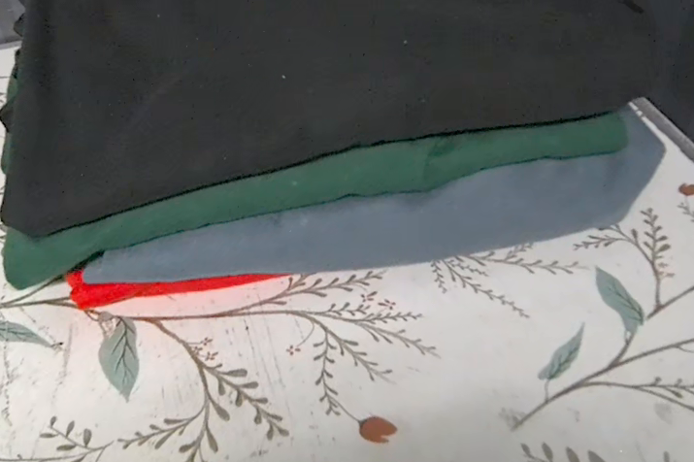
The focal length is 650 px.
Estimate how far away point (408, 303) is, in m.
0.252
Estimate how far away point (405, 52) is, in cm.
22.4
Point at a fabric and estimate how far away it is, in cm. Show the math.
Pixel: (504, 207)
Endpoints: (198, 277), (658, 162)
Apparent span = √((658 - 198)² + (277 - 162)²) = 474 px
Real span ≈ 17.6 cm
Depth = focal length × real span / apparent span = 650 × 17.6 / 474 = 24.1 cm
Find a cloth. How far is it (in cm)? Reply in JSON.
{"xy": [264, 24], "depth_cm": 24.3}
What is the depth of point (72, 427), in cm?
22.9
